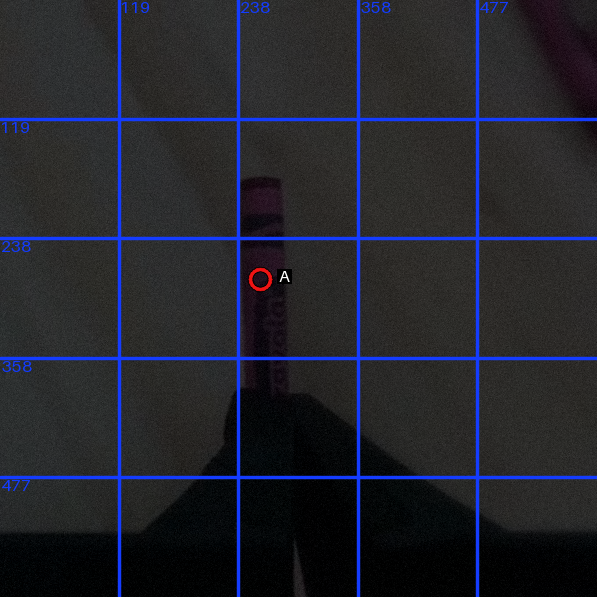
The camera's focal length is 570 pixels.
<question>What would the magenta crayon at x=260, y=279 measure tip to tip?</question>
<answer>approximately 0.040m</answer>
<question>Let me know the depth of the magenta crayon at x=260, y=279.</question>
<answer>approximately 0.108m</answer>
